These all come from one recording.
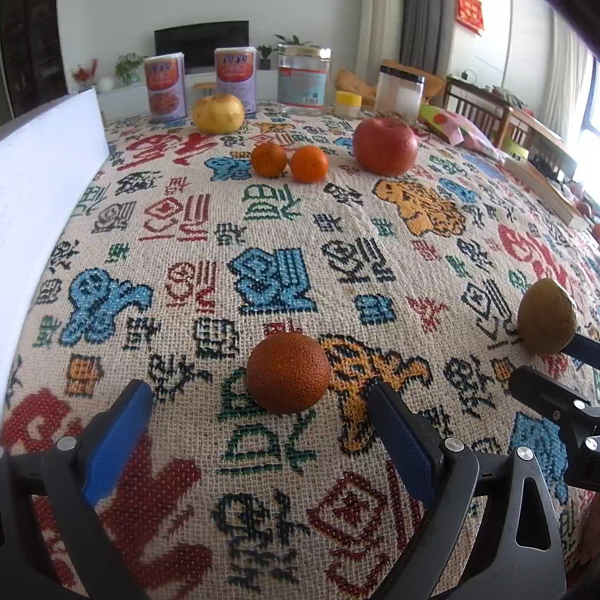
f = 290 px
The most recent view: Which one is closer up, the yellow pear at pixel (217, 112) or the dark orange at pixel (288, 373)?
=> dark orange
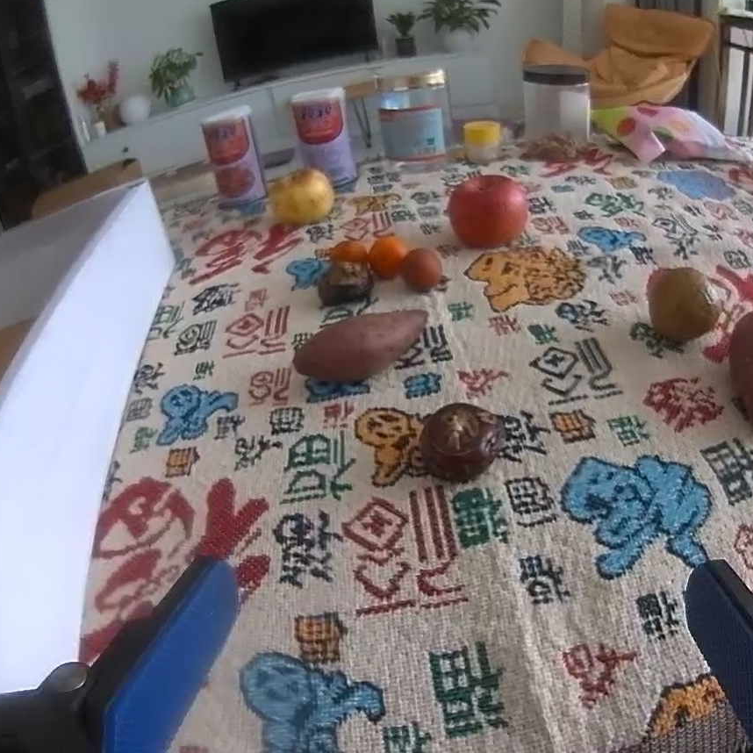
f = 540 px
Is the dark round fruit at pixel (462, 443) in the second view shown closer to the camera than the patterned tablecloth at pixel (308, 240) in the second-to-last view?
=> No
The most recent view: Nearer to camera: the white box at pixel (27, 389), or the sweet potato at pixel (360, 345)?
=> white box
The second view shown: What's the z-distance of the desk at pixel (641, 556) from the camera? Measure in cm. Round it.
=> 22
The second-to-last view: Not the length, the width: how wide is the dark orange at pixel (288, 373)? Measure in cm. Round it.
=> 3
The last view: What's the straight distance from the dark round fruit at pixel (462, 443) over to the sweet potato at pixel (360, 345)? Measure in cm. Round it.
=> 9
